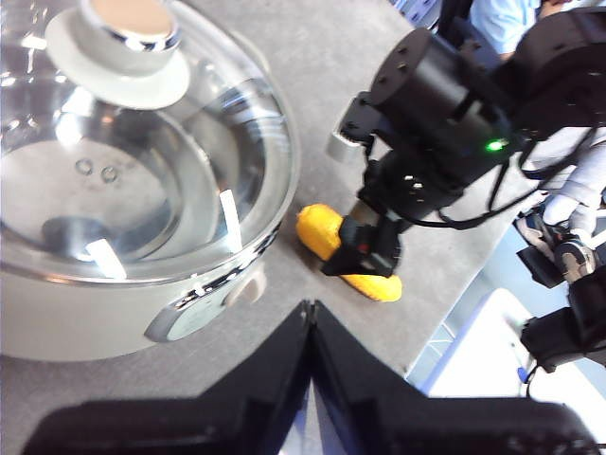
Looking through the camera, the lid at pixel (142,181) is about 14.0 inches away.
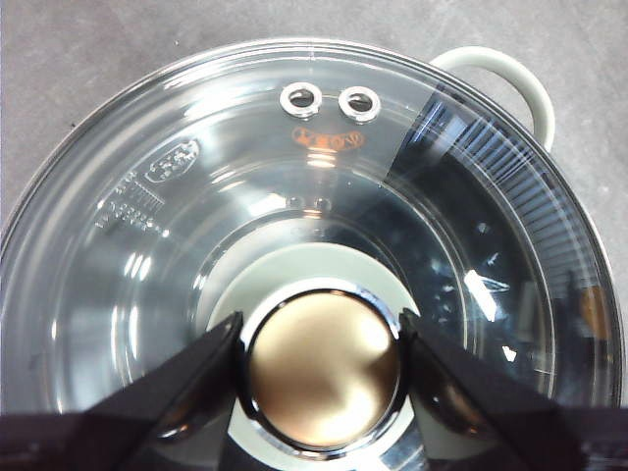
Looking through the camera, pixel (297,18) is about 13.4 inches away.
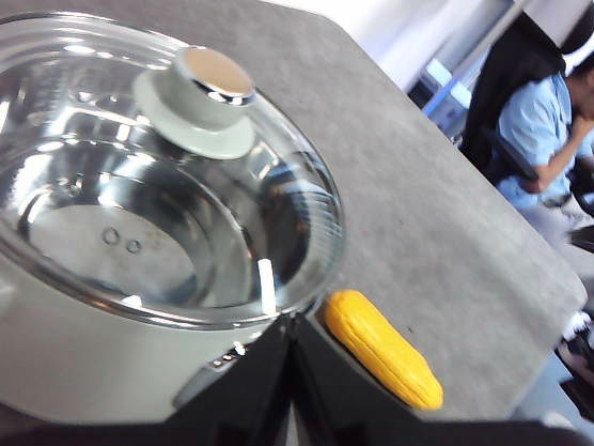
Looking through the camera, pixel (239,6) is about 34.3 inches away.
